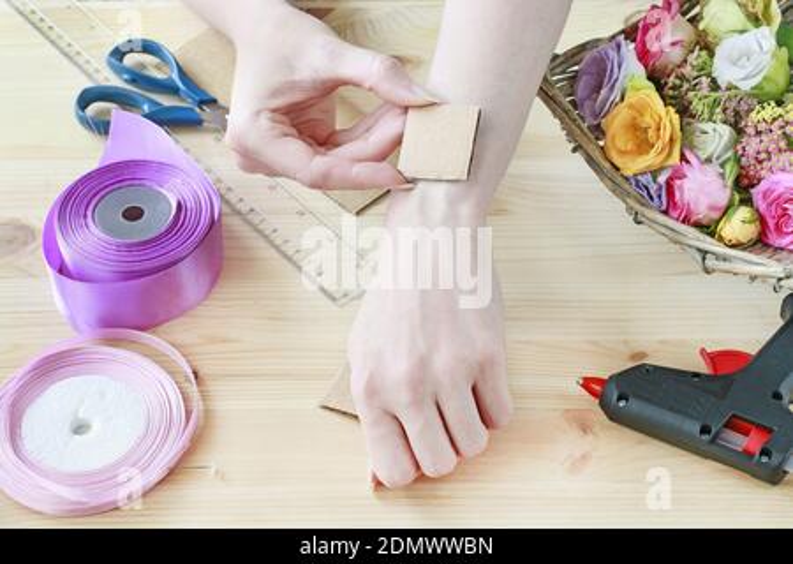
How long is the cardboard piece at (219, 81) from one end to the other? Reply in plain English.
Somewhere around 14 centimeters.

